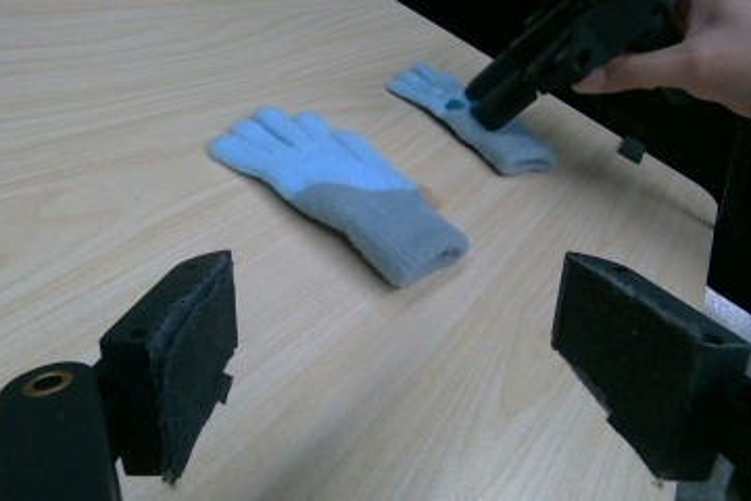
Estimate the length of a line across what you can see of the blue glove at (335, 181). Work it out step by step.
Actual size ~ 13.2 cm
Endpoints: (246, 119), (449, 262)
Apparent size = sqrt((449 - 246)**2 + (262 - 119)**2) = 248 px
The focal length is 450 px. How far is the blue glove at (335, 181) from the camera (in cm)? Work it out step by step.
Distance = focal length * actual size / apparent size = 450 * 13.2 / 248 = 24.0 cm
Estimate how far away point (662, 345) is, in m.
0.072
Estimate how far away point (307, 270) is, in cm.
19.6
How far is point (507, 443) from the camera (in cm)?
16.9
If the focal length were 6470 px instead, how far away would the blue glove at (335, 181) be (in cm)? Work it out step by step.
Distance = focal length * actual size / apparent size = 6470 * 13.2 / 248 = 344.4 cm
